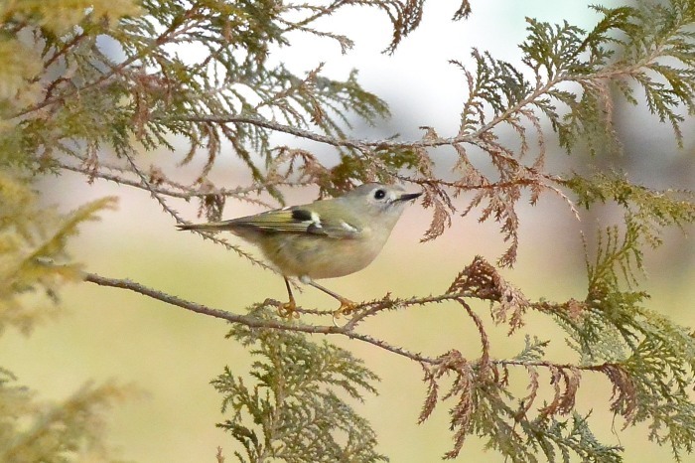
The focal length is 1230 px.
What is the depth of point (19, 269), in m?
0.267
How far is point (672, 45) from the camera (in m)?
0.392
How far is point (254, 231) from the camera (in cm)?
45.2
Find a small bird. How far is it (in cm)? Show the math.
Pixel: (322, 234)
Opposite edges: (179, 229), (421, 193)
Span in pixels = sqrt((421 - 179)^2 + (229 - 193)^2) = 245 px
True span ≈ 8.9 cm
Depth = focal length * true span / span in pixels = 1230 * 8.9 / 245 = 44.7 cm
